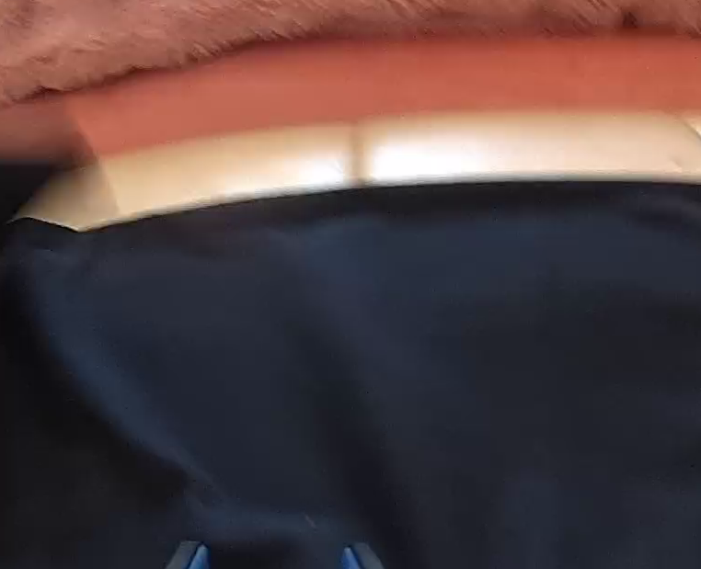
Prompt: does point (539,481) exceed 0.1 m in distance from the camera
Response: Yes

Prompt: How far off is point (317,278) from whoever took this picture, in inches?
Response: Approximately 10.7 in.

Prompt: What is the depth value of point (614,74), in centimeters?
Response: Maybe 39.6 cm.

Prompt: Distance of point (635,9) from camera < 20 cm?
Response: No

